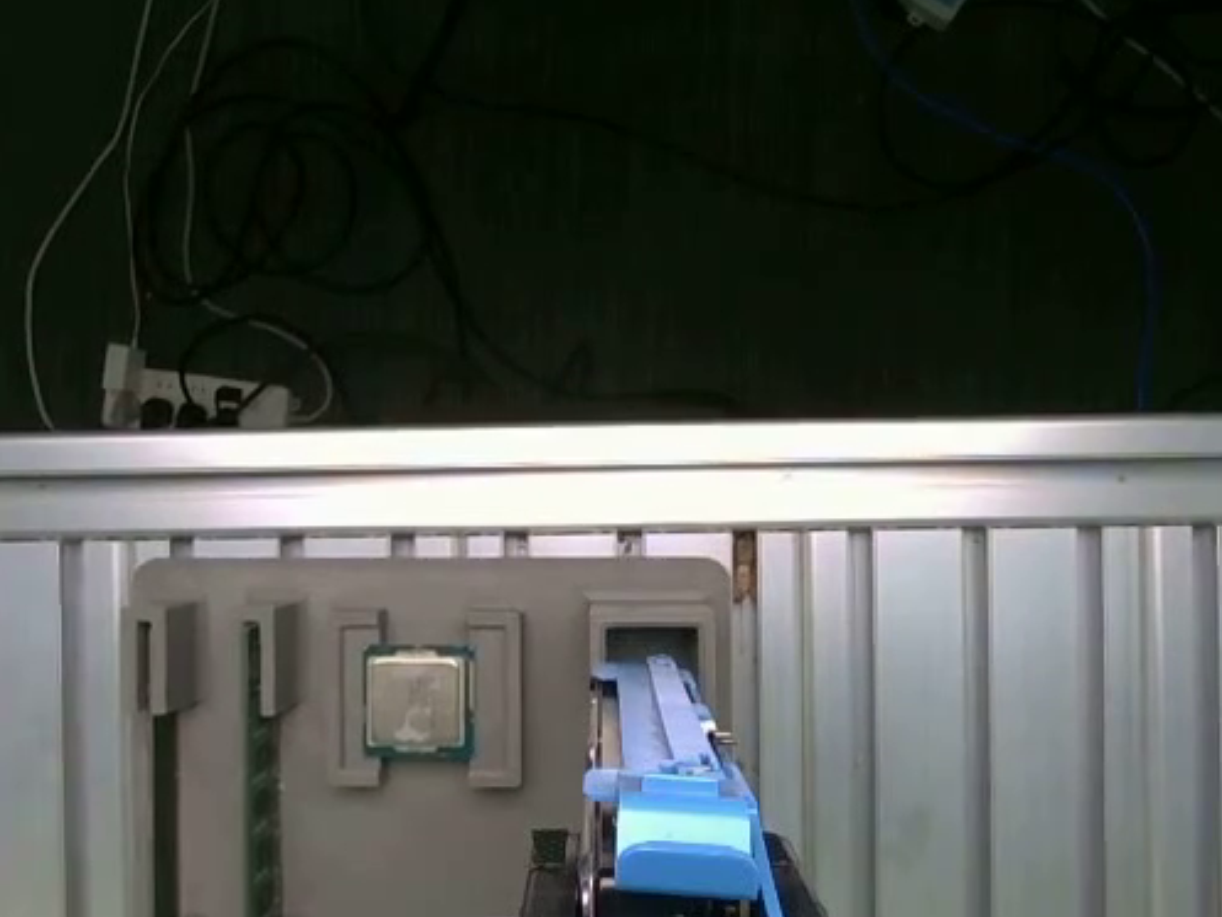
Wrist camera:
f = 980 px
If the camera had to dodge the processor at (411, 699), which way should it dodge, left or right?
right
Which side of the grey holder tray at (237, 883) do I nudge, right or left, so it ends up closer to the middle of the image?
left
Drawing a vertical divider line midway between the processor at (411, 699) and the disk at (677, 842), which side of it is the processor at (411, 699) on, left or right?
left
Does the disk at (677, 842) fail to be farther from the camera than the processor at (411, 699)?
yes
